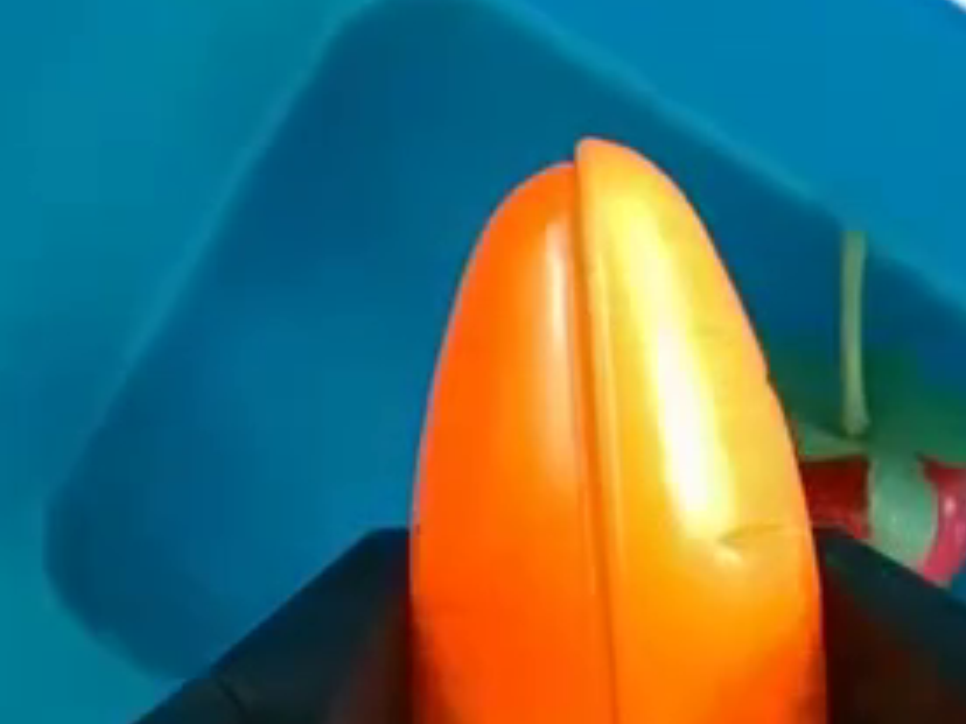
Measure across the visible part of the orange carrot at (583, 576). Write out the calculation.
Actual size ~ 3.2 cm
Edges: (410, 580), (816, 571)
Size in pixels = sqrt((816 - 410)**2 + (580 - 571)**2) = 406 px
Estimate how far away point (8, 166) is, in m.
0.11
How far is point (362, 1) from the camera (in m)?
0.15
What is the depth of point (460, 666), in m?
0.09
